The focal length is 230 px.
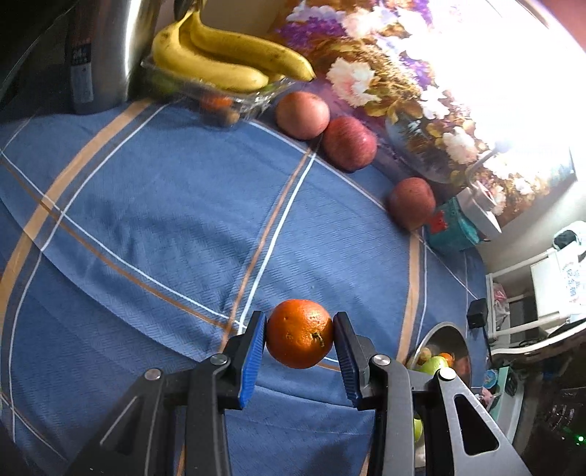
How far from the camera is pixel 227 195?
20.3cm

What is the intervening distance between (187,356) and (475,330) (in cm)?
55.7

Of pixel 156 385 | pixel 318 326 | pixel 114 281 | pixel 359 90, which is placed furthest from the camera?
pixel 359 90

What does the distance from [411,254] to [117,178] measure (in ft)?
1.256

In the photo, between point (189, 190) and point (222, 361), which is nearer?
point (222, 361)

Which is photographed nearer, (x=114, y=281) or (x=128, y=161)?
(x=114, y=281)

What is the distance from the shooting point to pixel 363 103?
0.265 meters

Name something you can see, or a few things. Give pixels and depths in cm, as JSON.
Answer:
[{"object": "blue checked cloth", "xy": [147, 220], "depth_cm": 15.9}, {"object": "orange", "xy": [299, 333], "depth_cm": 10.4}]

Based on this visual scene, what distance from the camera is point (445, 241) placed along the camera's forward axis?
0.333 m

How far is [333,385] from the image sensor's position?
19.2 cm

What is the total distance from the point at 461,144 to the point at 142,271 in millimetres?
455

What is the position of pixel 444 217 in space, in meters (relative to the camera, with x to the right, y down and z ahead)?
(0.259, -0.071, 0.329)

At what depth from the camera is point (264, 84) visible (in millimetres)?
201

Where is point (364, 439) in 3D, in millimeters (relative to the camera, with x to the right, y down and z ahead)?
(77, 207, 184)

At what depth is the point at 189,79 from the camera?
16.3cm

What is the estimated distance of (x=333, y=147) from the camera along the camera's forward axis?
269 millimetres

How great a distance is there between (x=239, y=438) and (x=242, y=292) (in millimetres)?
130

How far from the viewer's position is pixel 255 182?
0.222 metres
